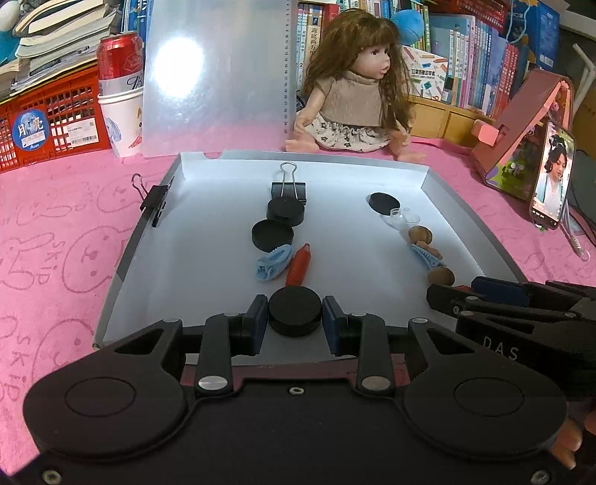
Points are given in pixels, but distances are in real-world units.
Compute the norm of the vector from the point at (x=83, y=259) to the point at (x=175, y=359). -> approximately 7.1 in
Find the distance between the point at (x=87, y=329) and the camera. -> approximately 5.5 in
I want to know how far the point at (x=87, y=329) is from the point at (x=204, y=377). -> approximately 5.6 in
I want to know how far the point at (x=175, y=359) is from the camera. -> approximately 3.0 in
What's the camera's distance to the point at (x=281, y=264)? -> approximately 7.7 in
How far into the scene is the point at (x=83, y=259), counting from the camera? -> approximately 7.3 in
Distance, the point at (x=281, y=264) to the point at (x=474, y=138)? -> approximately 22.4 in
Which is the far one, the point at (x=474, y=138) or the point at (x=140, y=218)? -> the point at (x=474, y=138)
